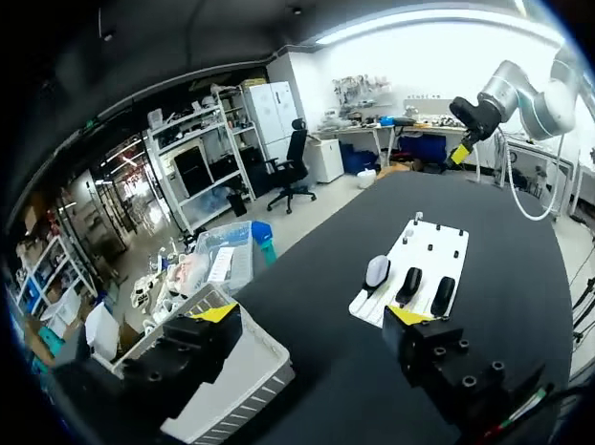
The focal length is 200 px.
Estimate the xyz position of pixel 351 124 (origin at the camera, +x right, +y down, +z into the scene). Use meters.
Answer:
(0.874, -1.664, 3.030)

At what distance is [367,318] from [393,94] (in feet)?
11.14

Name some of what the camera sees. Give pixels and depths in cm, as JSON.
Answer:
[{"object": "earbud case", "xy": [376, 271], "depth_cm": 29.0}]

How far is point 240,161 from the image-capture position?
3.03 m

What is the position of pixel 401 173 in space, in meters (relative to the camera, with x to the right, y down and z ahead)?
(0.432, -0.214, 0.754)

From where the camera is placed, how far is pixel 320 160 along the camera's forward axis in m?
2.86

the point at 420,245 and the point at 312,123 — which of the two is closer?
the point at 420,245

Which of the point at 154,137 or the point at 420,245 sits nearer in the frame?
the point at 420,245

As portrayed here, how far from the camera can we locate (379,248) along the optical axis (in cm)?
41.6

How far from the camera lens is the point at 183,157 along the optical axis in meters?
2.45

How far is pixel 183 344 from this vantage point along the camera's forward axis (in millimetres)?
60

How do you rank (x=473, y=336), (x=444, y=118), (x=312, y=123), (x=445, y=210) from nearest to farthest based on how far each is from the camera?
(x=473, y=336)
(x=445, y=210)
(x=444, y=118)
(x=312, y=123)

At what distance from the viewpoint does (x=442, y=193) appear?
530 mm

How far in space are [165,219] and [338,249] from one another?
436.6 cm

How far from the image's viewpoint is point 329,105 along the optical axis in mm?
3478

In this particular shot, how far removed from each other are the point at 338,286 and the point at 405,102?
3.26 meters

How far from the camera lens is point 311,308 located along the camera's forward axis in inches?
13.26

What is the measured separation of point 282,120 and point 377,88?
1.72 metres
